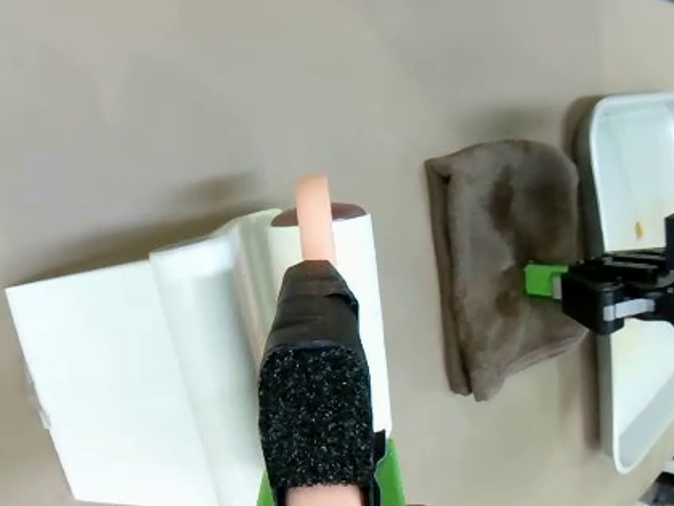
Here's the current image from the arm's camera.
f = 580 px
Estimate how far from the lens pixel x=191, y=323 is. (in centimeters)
Looks like 17.6 centimeters.

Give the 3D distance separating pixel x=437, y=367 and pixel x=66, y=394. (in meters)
About 0.235 meters.

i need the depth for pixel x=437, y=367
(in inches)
Estimated at 14.7 inches.

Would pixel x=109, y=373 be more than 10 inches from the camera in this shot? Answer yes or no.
No

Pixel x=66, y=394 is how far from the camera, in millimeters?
About 219 millimeters.

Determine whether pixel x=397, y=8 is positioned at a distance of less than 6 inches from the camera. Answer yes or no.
No

